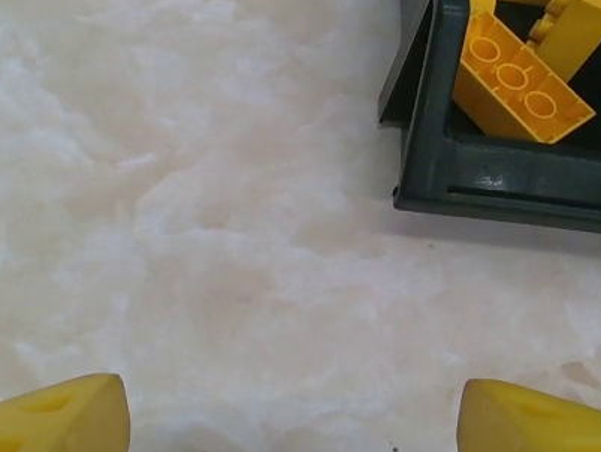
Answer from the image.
With the wrist camera held in place, toward which side should the yellow lego at (510,93) be moved to centre it horizontally in the image?
[A] right
[B] left

B

Does moving the gripper forward 27 cm result in the fingertips passing the yellow lego at (510,93)?
[A] Yes
[B] No

A

